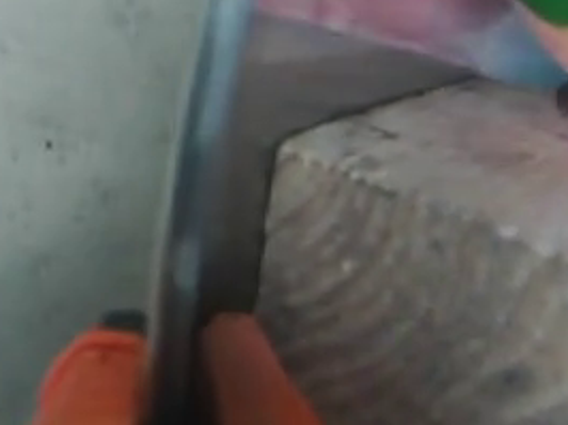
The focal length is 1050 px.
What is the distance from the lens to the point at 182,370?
0.103m

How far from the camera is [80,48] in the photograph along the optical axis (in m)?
0.172

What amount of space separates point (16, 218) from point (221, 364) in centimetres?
7.6

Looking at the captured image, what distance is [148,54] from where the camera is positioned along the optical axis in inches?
7.23

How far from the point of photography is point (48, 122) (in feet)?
0.555

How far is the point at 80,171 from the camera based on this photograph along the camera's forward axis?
0.577ft

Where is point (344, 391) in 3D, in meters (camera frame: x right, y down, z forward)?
(0.007, 0.020, 0.121)

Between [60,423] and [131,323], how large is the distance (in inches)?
0.89

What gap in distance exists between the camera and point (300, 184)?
0.121 meters

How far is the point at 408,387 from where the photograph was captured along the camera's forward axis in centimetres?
11.7

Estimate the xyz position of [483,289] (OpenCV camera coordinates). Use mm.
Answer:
(20, 8, 110)

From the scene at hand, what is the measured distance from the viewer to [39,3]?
0.539 feet

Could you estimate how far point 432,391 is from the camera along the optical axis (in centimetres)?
11.5

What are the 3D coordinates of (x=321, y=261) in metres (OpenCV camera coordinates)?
(0.004, 0.005, 0.121)
